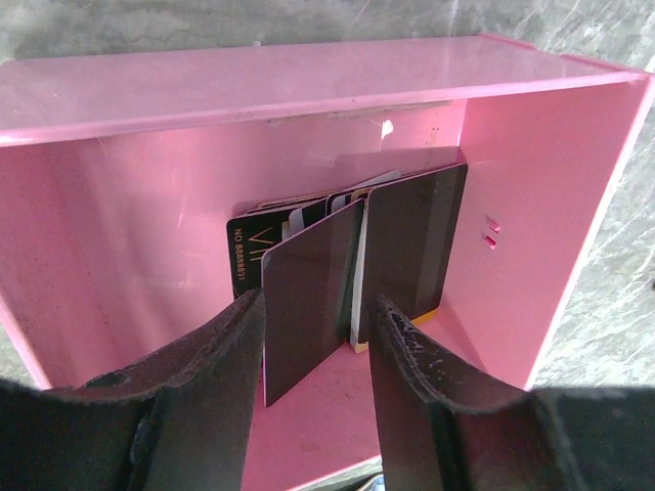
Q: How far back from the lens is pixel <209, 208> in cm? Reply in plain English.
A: The depth is 16.8 cm.
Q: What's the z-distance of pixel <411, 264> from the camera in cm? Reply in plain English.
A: 20.4 cm, roughly.
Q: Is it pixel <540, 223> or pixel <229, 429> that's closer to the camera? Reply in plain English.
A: Should be pixel <229, 429>.
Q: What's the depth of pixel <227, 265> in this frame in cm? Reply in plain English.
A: Approximately 18.4 cm.
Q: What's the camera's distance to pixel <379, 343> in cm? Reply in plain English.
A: I'd estimate 10.6 cm.
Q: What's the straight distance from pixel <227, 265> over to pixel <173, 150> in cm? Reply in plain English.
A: It's about 5.3 cm.
